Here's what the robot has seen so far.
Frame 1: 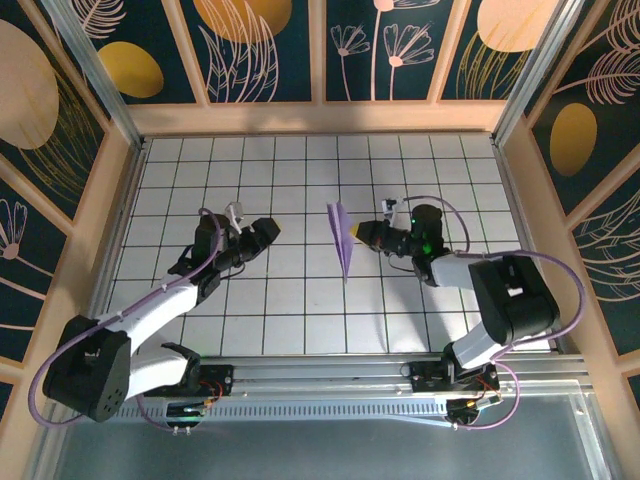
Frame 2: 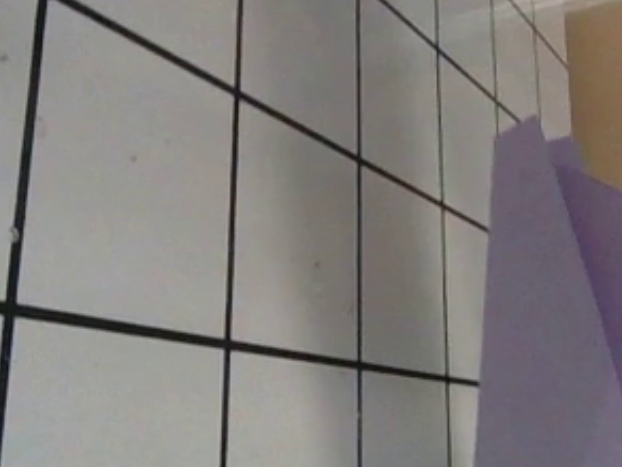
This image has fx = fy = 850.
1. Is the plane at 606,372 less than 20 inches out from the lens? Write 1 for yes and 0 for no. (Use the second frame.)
1
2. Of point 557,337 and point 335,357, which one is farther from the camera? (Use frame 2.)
point 335,357
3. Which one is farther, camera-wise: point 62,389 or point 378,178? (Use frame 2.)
point 378,178
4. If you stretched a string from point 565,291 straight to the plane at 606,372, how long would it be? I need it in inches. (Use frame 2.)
0.9
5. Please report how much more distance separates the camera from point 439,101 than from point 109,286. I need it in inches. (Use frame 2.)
9.9
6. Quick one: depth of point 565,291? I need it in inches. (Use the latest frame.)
8.6
